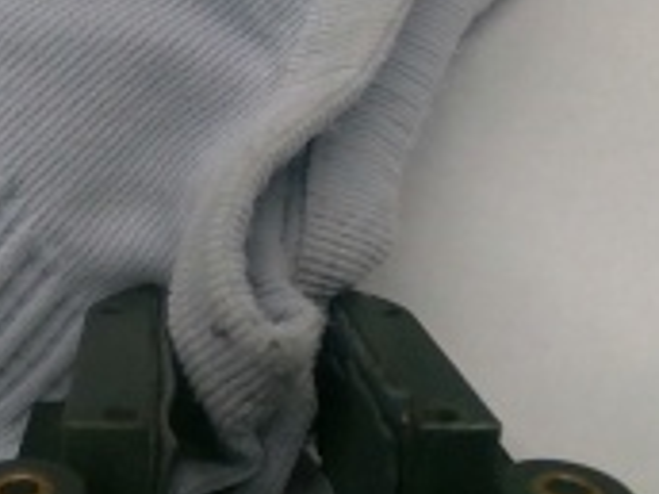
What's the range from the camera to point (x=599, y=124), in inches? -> 6.3 in
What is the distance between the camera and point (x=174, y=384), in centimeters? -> 9.4 cm
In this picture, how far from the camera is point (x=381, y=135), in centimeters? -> 13.0 cm
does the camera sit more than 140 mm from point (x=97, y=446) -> no
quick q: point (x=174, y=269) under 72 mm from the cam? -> no
